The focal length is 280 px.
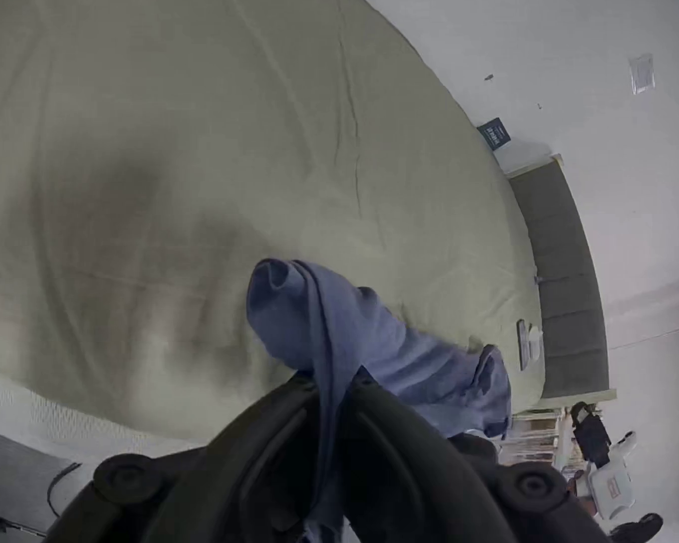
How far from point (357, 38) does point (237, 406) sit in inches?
26.90

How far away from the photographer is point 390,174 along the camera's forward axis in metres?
0.406

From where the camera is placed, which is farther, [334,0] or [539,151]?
[539,151]

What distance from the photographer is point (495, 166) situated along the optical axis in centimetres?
112.3

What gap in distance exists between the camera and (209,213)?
0.205 m

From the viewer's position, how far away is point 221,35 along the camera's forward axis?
0.229 meters

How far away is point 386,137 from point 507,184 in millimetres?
1115

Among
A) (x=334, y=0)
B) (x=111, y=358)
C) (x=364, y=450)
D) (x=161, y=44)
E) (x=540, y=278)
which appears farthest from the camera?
(x=540, y=278)

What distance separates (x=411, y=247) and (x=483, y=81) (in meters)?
1.050

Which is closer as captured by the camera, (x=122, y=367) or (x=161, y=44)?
(x=122, y=367)

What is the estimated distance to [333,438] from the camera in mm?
88

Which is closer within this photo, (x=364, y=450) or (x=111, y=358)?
(x=364, y=450)

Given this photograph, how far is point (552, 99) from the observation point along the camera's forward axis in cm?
89.4

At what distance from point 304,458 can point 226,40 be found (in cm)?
37.4

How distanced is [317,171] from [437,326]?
0.944 feet

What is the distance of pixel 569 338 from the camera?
2.859ft

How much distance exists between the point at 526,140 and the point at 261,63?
1.434 m

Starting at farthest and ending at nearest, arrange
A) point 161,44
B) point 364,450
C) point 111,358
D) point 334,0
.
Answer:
1. point 334,0
2. point 161,44
3. point 111,358
4. point 364,450

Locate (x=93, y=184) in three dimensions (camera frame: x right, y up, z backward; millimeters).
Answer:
(-171, 57, -143)

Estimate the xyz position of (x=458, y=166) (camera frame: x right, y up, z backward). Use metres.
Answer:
(0.323, 0.278, -0.688)

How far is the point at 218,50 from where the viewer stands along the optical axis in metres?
0.225

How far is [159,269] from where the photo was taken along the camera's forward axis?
172 millimetres

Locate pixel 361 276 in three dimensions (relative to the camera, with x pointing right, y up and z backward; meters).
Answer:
(0.024, -0.005, -0.312)
